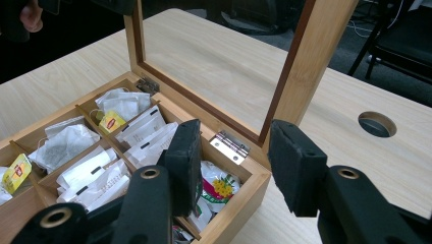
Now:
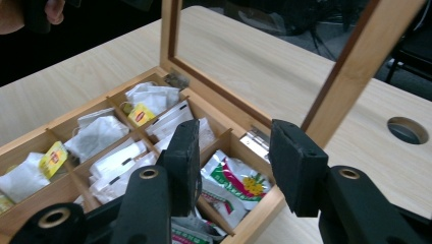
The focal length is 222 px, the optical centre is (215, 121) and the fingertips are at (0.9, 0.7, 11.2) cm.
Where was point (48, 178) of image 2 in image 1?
[11, 192]
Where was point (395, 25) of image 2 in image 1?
[331, 28]
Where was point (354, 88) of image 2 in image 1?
[303, 91]
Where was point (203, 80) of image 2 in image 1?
[172, 85]
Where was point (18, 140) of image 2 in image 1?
out of view
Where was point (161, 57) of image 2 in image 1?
[131, 62]
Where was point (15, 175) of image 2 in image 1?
out of view
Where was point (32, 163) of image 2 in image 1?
out of view
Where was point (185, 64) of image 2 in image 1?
[155, 69]
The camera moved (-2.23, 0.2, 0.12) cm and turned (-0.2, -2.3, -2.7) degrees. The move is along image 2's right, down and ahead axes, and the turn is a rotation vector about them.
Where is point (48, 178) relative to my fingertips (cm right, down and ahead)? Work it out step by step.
In image 1: (11, 192)
Lens distortion: small
Corrected for the turn = (11, 192) rotated by (0.2, 2.3, 2.7) degrees = (24, 180)
Shift in x = 24 - 48 = -24 px
Pixels from centre = 24 - 215 = -191 px
Depth = (focal length · move right - pixels from centre · move ahead) / shift = (222 · (-2.23) - (-191) · 0.12) / (-24) = (-495.06 - (-22.92)) / (-24) = -472.14 / (-24) = 19.7 cm
Right of the camera ≈ -15.0 cm
Down from the camera ≈ 5.1 cm
Offset = (right, down, depth) - fingertips = (-15.0, 5.1, 19.7) - (0.9, 0.7, 11.2) = (-15.9, 4.4, 8.5) cm
Would closing now pinch that exact spot? no
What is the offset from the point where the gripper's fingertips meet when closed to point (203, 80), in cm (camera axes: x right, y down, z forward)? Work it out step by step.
In image 1: (172, 85)
Lens distortion: small
Corrected for the turn = (172, 85) rotated by (0.2, 2.3, 2.7) degrees = (183, 83)
Shift in x = 183 - 203 = -20 px
Pixels from centre = 183 - 215 = -32 px
Depth = (focal length · move right - pixels from centre · move ahead) / shift = (222 · (-2.23) - (-32) · 0.12) / (-20) = (-495.06 - (-3.84)) / (-20) = -491.22 / (-20) = 24.6 cm
Right of the camera = (x - centre x) · depth / focal length = (203 - 215) · 24.6 / 222 = -1.3 cm
Down from the camera = (y - centre y) · depth / focal length = (80 - 121) · 24.6 / 222 = -4.5 cm
Offset = (right, down, depth) - fingertips = (-1.3, -4.5, 24.6) - (0.9, 0.7, 11.2) = (-2.2, -5.2, 13.4) cm
Would closing now pinch that exact spot? no
